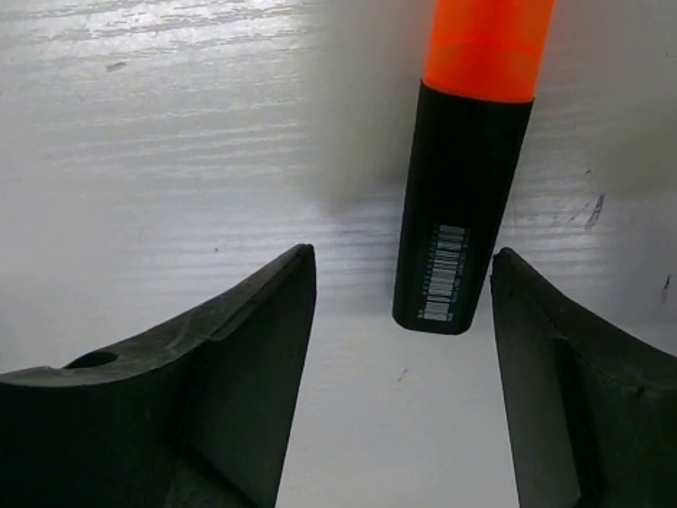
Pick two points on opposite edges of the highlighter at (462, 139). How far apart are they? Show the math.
True span ~ 2.6 cm
Endpoints: (414, 130), (518, 150)
Span in pixels = sqrt((518 - 414)**2 + (150 - 130)**2) = 106 px
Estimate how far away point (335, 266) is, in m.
0.168
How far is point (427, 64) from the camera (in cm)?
13.4
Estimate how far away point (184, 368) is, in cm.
7.2
